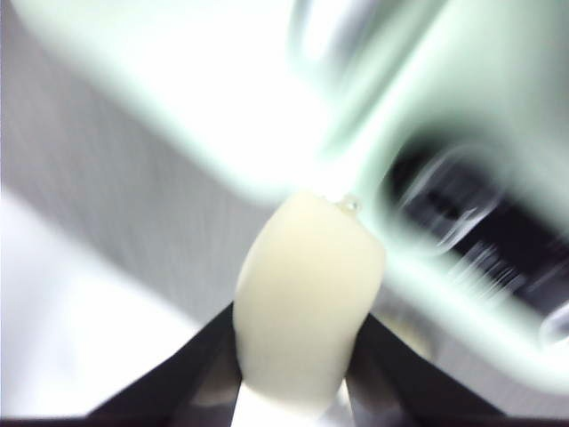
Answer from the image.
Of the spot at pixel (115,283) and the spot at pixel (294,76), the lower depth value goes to the spot at pixel (294,76).
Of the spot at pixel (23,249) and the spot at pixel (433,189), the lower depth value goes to the spot at pixel (433,189).
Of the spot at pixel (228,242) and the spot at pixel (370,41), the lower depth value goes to the spot at pixel (370,41).
